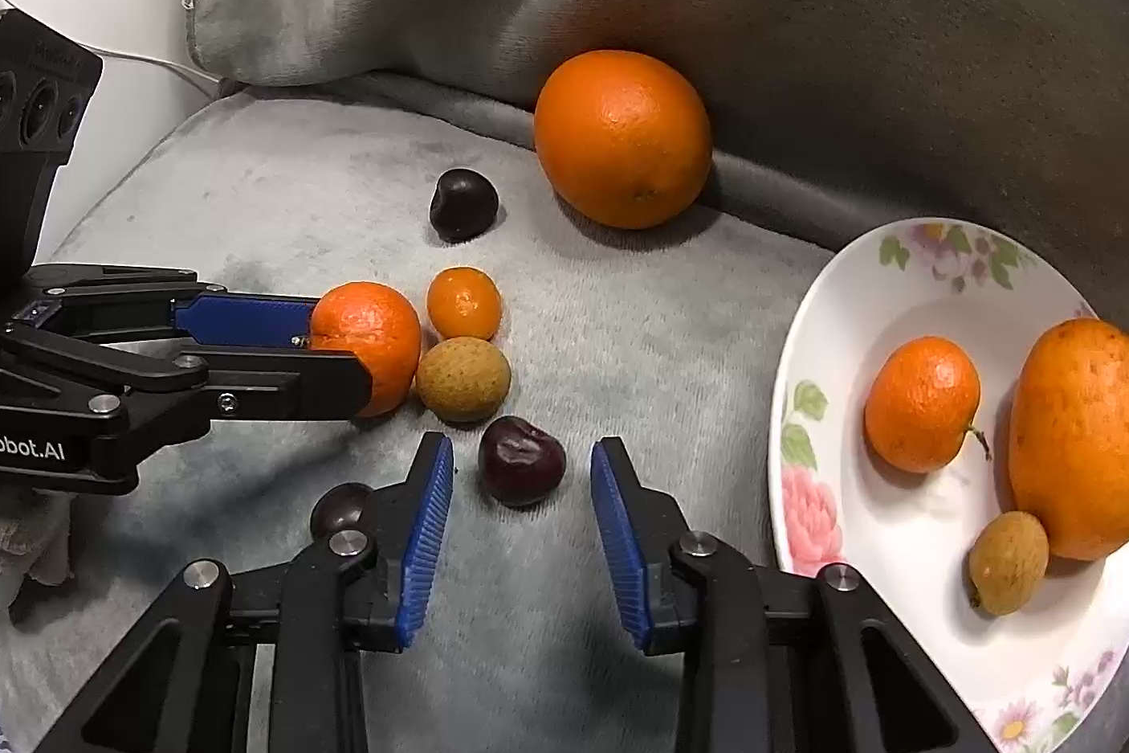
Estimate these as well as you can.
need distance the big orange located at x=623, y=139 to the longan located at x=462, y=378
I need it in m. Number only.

0.087

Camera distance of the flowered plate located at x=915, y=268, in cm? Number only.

12.2

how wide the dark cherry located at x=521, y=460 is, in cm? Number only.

2.3

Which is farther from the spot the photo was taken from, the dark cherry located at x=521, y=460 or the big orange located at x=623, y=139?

big orange

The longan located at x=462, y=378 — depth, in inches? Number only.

5.3

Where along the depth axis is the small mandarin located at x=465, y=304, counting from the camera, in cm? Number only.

15.2

